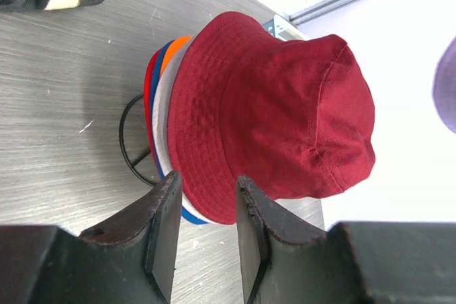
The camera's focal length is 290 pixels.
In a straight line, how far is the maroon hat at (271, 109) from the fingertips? about 10 centimetres
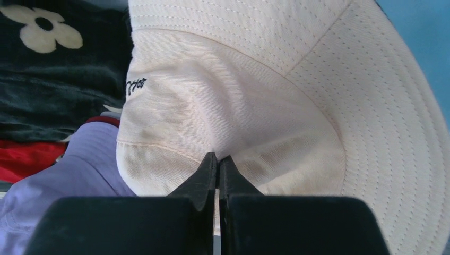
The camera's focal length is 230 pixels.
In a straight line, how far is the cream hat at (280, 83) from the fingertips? about 6 centimetres
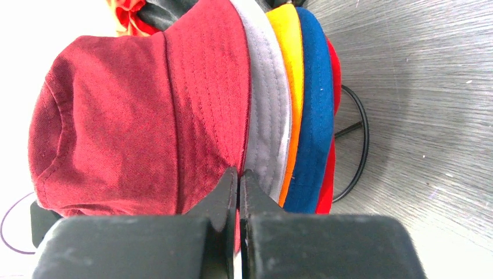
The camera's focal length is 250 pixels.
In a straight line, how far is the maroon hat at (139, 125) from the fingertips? about 7 centimetres
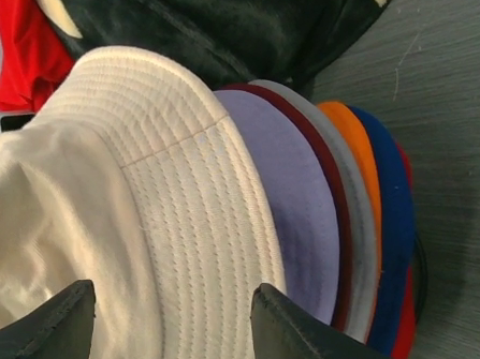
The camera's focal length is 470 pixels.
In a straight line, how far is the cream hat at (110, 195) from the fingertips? about 8 centimetres
